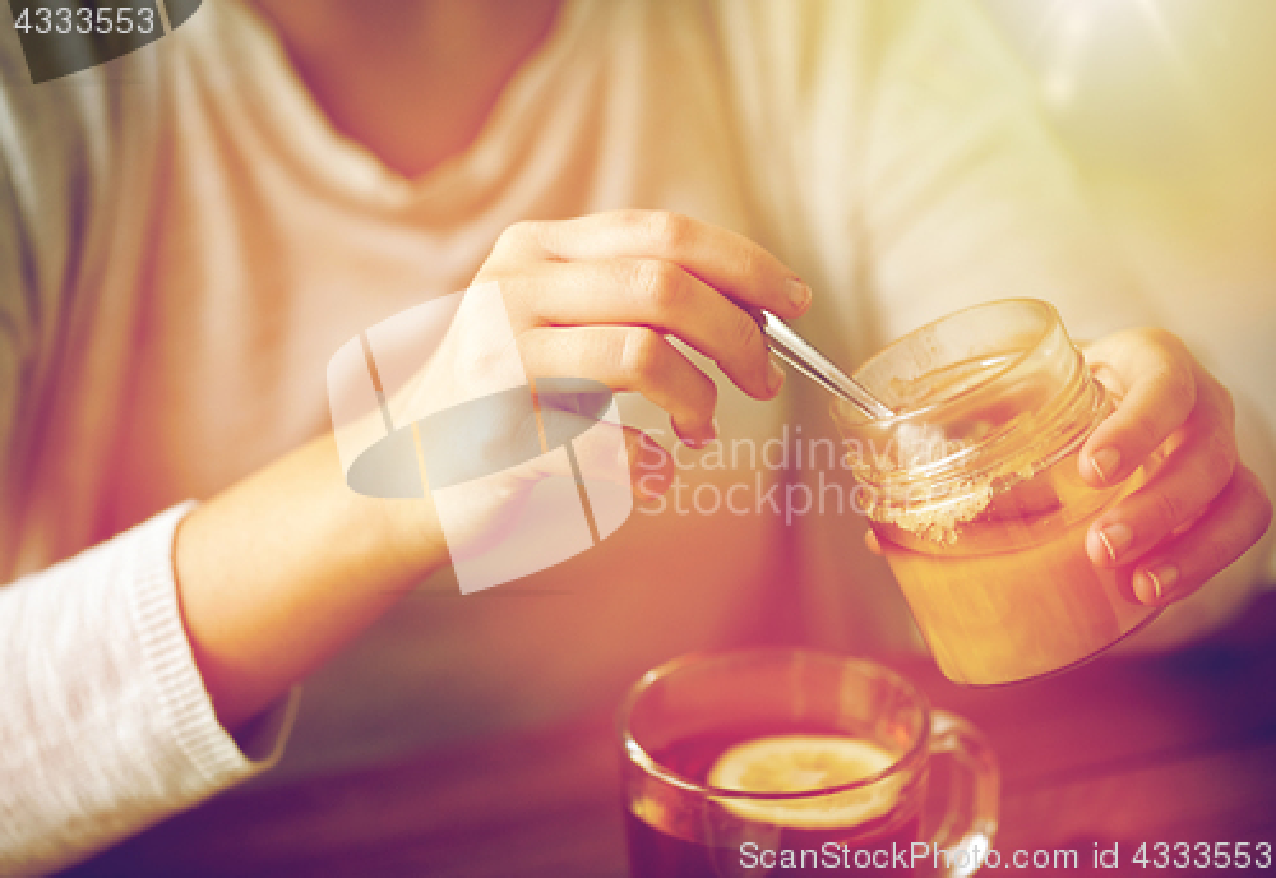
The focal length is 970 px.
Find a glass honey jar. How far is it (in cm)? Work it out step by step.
Location: (994, 493)
Endpoints: (953, 315), (1034, 677)
Size in the image = sqrt((1034 - 953)^2 + (677 - 315)^2) = 371 px
Real size ≈ 9.8 cm
Distance from the camera = focal length * real size / size in the image = 970 * 9.8 / 371 = 25.6 cm
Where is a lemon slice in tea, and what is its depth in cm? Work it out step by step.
Location: (807, 777)
Endpoints: (710, 774), (899, 784)
Size in the image = sqrt((899 - 710)^2 + (784 - 774)^2) = 189 px
Real size ≈ 5.4 cm
Distance from the camera = focal length * real size / size in the image = 970 * 5.4 / 189 = 27.7 cm
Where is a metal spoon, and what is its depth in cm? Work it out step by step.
Location: (820, 368)
Endpoints: (764, 325), (891, 417)
Size in the image = sqrt((891 - 764)^2 + (417 - 325)^2) = 157 px
Real size ≈ 4.3 cm
Distance from the camera = focal length * real size / size in the image = 970 * 4.3 / 157 = 26.6 cm
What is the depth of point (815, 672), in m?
0.300
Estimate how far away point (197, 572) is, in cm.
32.0
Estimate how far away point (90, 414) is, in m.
0.410
